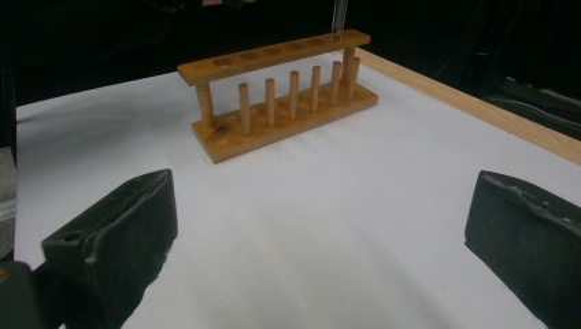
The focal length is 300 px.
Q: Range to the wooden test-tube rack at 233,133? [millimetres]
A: 333 mm
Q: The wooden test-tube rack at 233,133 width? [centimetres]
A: 10.4 cm
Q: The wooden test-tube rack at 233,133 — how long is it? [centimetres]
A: 20.0 cm
